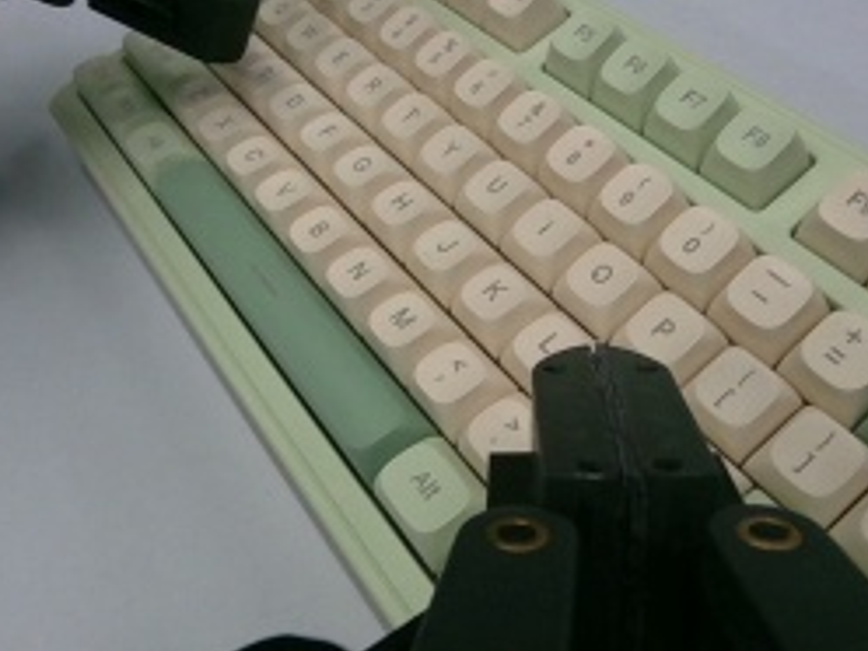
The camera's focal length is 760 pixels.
Query: In the image, is the keyboard at (470, 187) up or down from the green space bar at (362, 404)?
Result: up
Query: Quick check: is the green space bar too wide for fingers that open to 38 millimeters? Yes or no?
Result: No.
